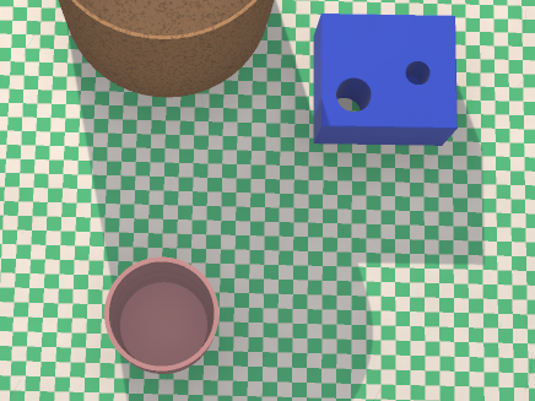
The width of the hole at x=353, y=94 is 22 millimetres.
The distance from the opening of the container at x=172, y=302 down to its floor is 73 millimetres.
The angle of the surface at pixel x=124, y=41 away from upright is 0 deg.
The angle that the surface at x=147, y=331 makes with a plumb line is 90 deg.
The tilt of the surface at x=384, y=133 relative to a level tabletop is 89 deg.
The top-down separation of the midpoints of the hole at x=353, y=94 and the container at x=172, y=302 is 187 millimetres.
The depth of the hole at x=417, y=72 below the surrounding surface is 29 millimetres.
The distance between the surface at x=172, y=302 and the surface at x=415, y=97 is 203 millimetres.
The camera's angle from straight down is 13 deg.
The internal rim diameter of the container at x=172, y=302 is 62 millimetres.
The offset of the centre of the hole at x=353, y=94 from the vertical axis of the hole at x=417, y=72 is 43 millimetres.
